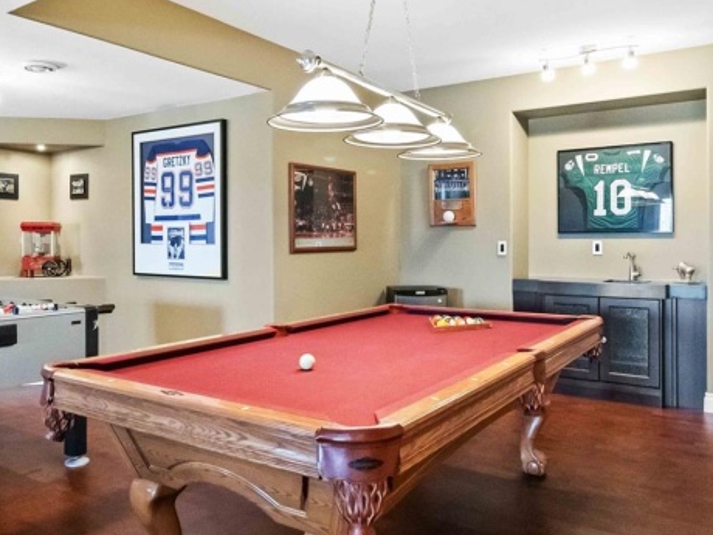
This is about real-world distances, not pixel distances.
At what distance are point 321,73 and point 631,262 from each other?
3.57 metres

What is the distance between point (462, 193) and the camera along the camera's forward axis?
5202 mm

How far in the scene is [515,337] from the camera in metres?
2.86

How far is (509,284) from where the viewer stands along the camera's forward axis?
16.4 ft

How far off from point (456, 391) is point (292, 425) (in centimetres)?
53

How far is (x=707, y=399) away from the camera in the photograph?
431 centimetres

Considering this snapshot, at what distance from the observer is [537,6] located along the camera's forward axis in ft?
11.6

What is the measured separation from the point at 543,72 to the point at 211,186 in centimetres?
271

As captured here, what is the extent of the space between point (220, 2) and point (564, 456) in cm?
322

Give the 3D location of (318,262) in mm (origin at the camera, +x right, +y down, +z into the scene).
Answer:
(-307, -38, 4725)

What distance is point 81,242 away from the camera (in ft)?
18.1

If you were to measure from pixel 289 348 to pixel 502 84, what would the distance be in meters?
3.43

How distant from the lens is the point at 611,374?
4.60 m

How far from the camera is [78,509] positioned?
267 cm

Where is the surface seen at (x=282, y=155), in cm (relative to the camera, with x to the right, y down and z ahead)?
(-55, -82, 436)

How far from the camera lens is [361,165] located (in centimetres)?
518

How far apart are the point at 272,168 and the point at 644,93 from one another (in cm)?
278

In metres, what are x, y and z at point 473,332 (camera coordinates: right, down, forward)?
(0.58, 0.33, 3.03)

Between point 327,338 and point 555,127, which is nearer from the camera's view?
point 327,338

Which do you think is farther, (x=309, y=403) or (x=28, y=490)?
(x=28, y=490)

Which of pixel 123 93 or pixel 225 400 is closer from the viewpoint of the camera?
pixel 225 400

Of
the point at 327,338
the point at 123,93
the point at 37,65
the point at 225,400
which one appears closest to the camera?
the point at 225,400

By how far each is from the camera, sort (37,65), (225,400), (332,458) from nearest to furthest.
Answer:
(332,458) < (225,400) < (37,65)
